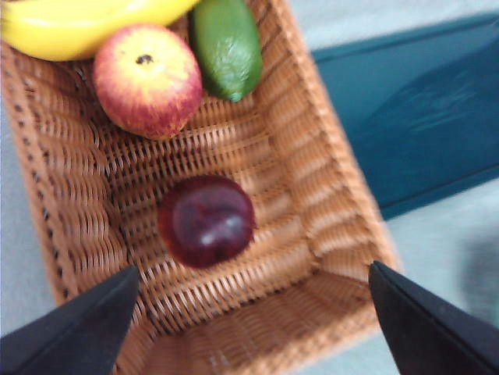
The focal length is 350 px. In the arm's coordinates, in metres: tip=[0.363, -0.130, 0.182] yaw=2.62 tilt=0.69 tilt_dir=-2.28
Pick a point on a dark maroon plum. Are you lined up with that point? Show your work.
Dark maroon plum: at (206, 220)
Going straight down, the gripper lands at: (228, 289)
Offset right in the image ≈ -0.019 m
Offset up in the image ≈ 0.037 m
Image right, in the arm's axes = (cos(yaw), sin(yaw)) = (cos(2.62), sin(2.62)) = (-0.867, 0.498)
Image up, in the arm's axes = (-sin(yaw), cos(yaw)) = (-0.498, -0.867)
Move = offset right * image right + offset up * image up = -0.019 * (-0.867, 0.498) + 0.037 * (-0.498, -0.867) = (-0.002, -0.042) m
Target = tip + move = (0.363, -0.130) + (-0.002, -0.042) = (0.361, -0.172) m
Distance to move = sqrt((-0.002)^2 + (-0.042)^2) = 0.042 m
Lined up (within 0.02 m)? 0.042 >= 0.02, so no
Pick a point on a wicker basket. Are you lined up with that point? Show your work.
Wicker basket: at (320, 234)
Going straight down, the gripper lands at: (228, 289)
Offset right in the image ≈ 0.065 m
Offset up in the image ≈ 0.039 m
Image right, in the arm's axes = (cos(yaw), sin(yaw)) = (cos(2.62), sin(2.62)) = (-0.867, 0.498)
Image up, in the arm's axes = (-sin(yaw), cos(yaw)) = (-0.498, -0.867)
Move = offset right * image right + offset up * image up = 0.065 * (-0.867, 0.498) + 0.039 * (-0.498, -0.867) = (-0.076, -0.001) m
Target = tip + move = (0.363, -0.130) + (-0.076, -0.001) = (0.287, -0.131) m
Distance to move = sqrt((-0.076)^2 + (-0.001)^2) = 0.076 m
Lined up (within 0.02 m)? 0.076 >= 0.02, so no
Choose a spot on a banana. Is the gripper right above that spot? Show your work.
Banana: at (79, 23)
Going straight down, the gripper lands at: (228, 289)
Offset right in the image ≈ -0.103 m
Offset up in the image ≈ 0.159 m
Image right, in the arm's axes = (cos(yaw), sin(yaw)) = (cos(2.62), sin(2.62)) = (-0.867, 0.498)
Image up, in the arm's axes = (-sin(yaw), cos(yaw)) = (-0.498, -0.867)
Move = offset right * image right + offset up * image up = -0.103 * (-0.867, 0.498) + 0.159 * (-0.498, -0.867) = (0.010, -0.189) m
Target = tip + move = (0.363, -0.130) + (0.010, -0.189) = (0.373, -0.319) m
Distance to move = sqrt(0.010^2 + (-0.189)^2) = 0.189 m
Lined up (within 0.02 m)? 0.189 >= 0.02, so no
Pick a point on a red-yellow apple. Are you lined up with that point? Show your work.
Red-yellow apple: at (148, 79)
Going straight down, the gripper lands at: (228, 289)
Offset right in the image ≈ -0.056 m
Offset up in the image ≈ 0.120 m
Image right, in the arm's axes = (cos(yaw), sin(yaw)) = (cos(2.62), sin(2.62)) = (-0.867, 0.498)
Image up, in the arm's axes = (-sin(yaw), cos(yaw)) = (-0.498, -0.867)
Move = offset right * image right + offset up * image up = -0.056 * (-0.867, 0.498) + 0.120 * (-0.498, -0.867) = (-0.011, -0.132) m
Target = tip + move = (0.363, -0.130) + (-0.011, -0.132) = (0.352, -0.262) m
Distance to move = sqrt((-0.011)^2 + (-0.132)^2) = 0.132 m
Lined up (within 0.02 m)? 0.132 >= 0.02, so no
